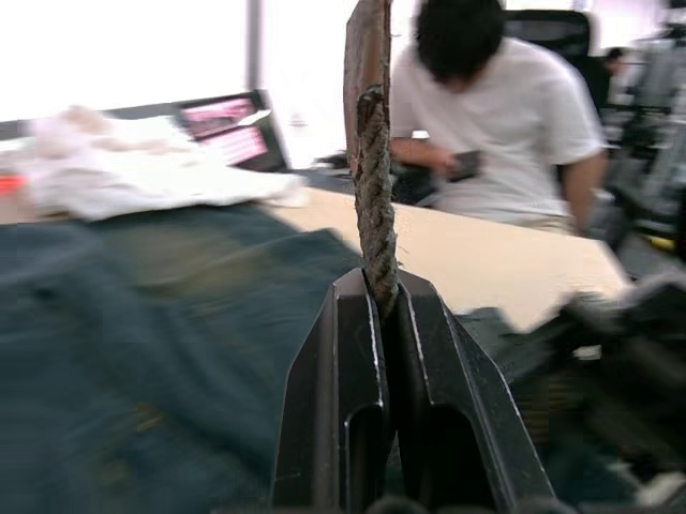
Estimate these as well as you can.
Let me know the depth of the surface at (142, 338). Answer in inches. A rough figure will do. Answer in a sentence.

The distance from the camera to the surface at (142, 338) is 10in.

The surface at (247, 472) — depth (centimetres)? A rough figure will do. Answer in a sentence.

The z-distance from the camera to the surface at (247, 472) is 19cm.

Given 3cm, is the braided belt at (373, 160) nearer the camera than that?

No

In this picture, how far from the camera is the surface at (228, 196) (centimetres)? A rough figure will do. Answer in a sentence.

Along the camera's viewing axis, the surface at (228, 196) is 49cm out.

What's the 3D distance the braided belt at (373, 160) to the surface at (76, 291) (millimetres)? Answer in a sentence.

Taking depth into account, the braided belt at (373, 160) and the surface at (76, 291) are 274mm apart.

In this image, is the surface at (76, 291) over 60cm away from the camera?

No

